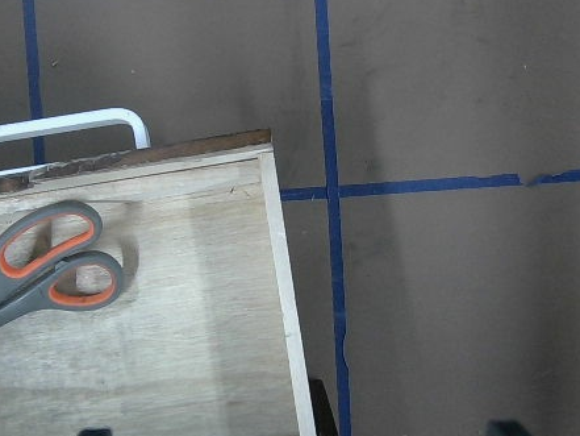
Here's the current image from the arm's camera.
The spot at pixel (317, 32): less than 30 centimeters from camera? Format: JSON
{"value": false}
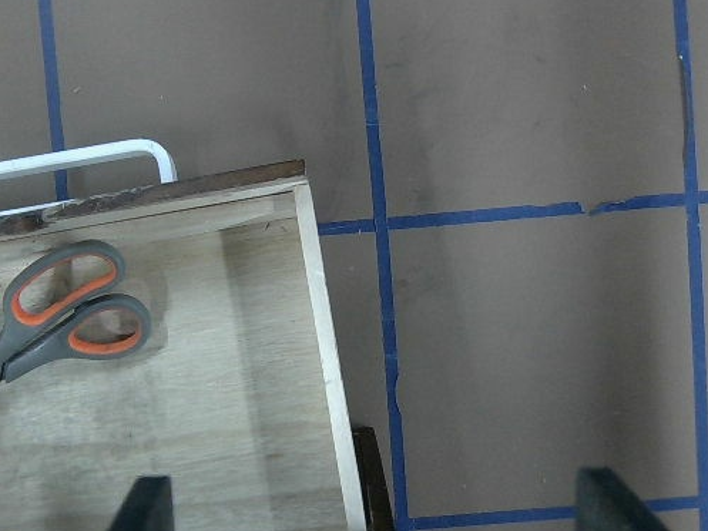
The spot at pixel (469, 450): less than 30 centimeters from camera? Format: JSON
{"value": false}
